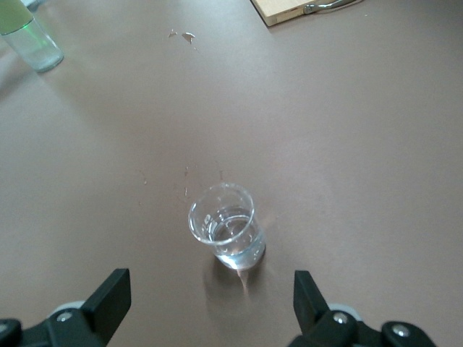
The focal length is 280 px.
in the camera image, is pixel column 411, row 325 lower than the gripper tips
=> Yes.
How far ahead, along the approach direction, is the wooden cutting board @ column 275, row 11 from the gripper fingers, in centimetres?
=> 31.5 cm forward.
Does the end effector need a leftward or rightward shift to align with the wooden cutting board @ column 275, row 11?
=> Hmm, right.
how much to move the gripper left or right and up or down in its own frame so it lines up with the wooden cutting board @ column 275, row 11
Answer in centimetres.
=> It's 8.2 cm right and 28.7 cm up in the gripper's frame.
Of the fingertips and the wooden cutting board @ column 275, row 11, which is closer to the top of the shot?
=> The wooden cutting board @ column 275, row 11 is nearer the top of the shot than the fingertips.
